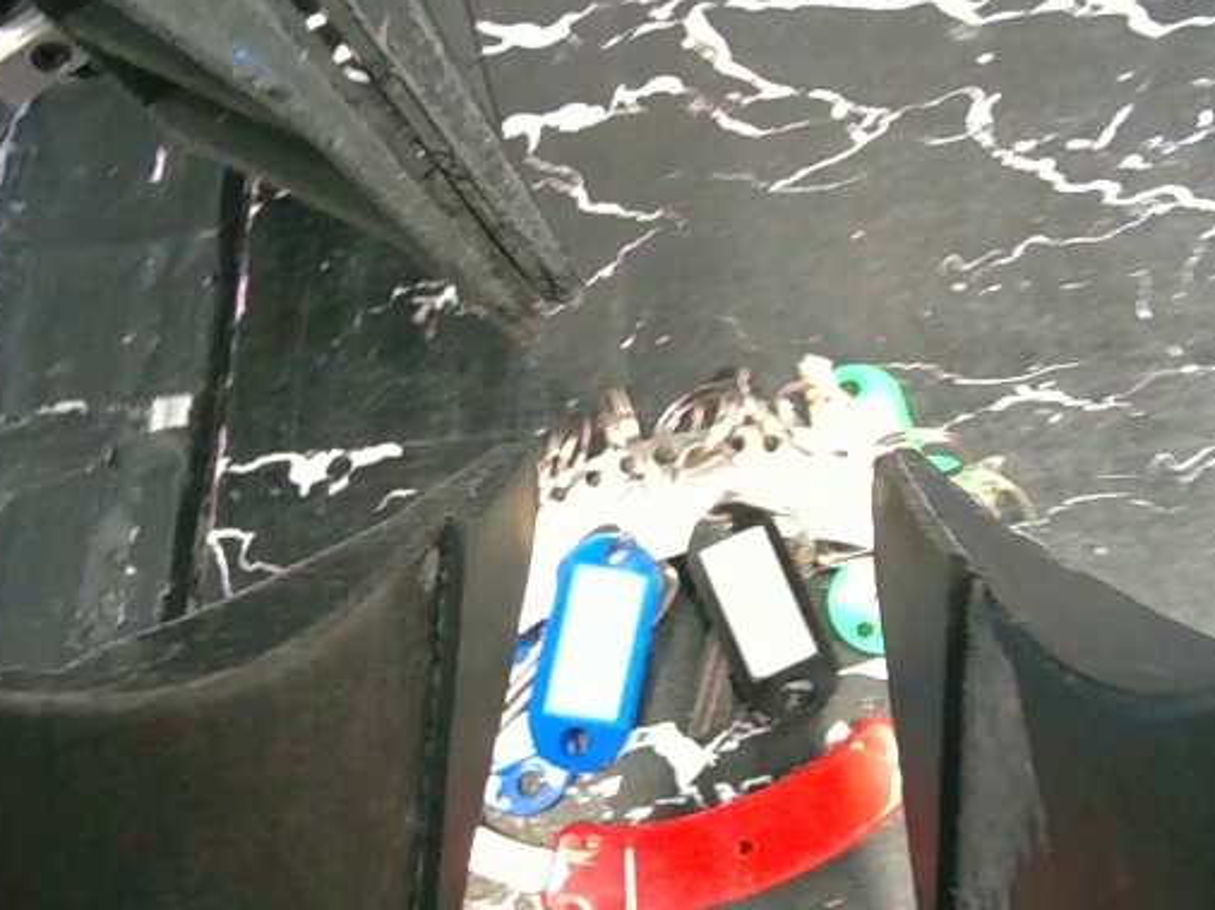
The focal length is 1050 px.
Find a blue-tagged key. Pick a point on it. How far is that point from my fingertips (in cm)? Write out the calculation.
Where the fingertips would meet: pixel (698, 467), depth ≈ 14.9 cm
Blue-tagged key: pixel (613, 579), depth ≈ 21.7 cm
Ahead = object depth − fingertip depth = 21.7 − 14.9 = 6.8 cm
Right of the fingertips ≈ -2.1 cm
Down from the fingertips ≈ 3.1 cm
Straight-line distance = √(ahead² + right² + down²) = √(6.8² + (-2.1)² + 3.1²) = 7.8 cm
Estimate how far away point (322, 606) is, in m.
0.086
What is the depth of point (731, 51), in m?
0.301
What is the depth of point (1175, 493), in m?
0.240
